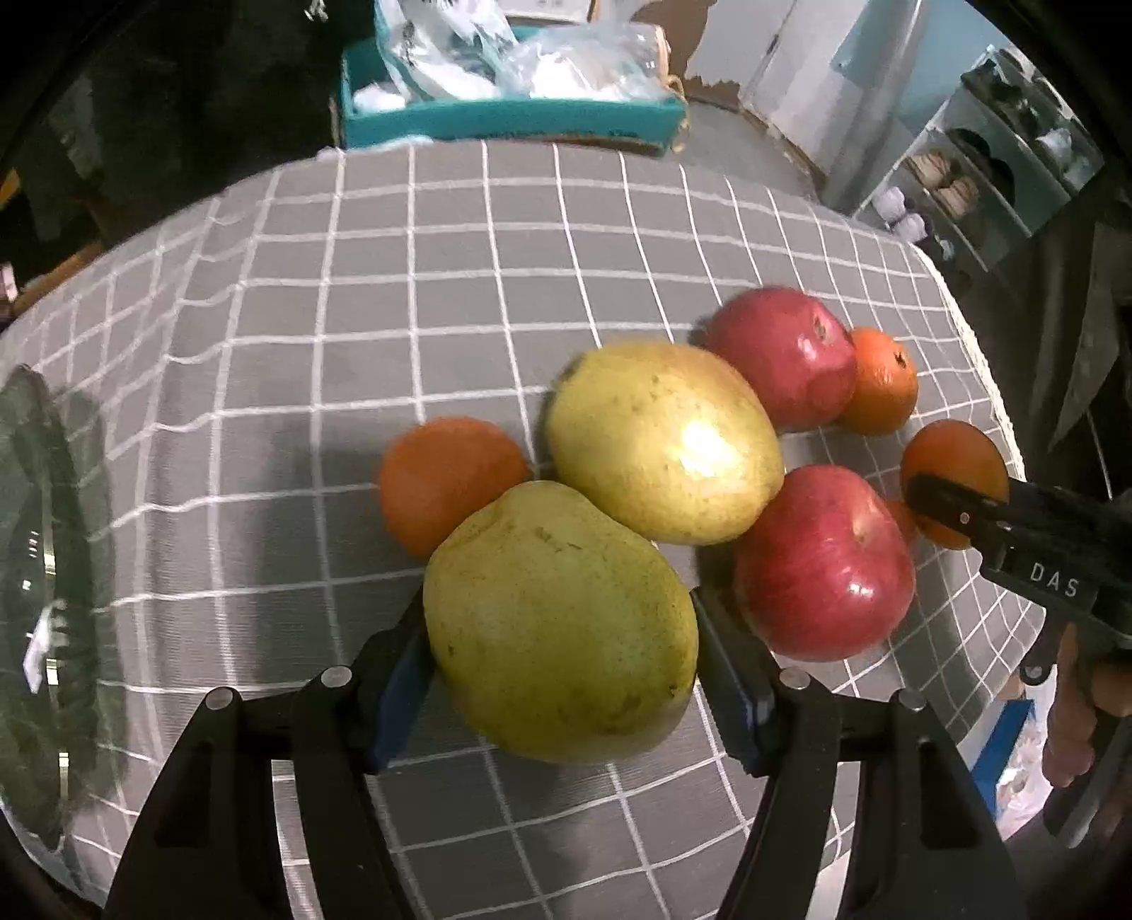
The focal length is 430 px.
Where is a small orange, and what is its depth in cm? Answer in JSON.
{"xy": [446, 481], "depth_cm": 11.5}
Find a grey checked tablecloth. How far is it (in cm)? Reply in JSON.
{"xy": [354, 318], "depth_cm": 16.1}
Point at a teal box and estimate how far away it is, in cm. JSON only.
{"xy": [509, 117], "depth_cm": 29.4}
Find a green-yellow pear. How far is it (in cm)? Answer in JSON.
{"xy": [559, 623], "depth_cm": 7.8}
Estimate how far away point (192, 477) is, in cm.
11.5
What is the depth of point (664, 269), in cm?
21.7
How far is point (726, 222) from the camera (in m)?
0.232
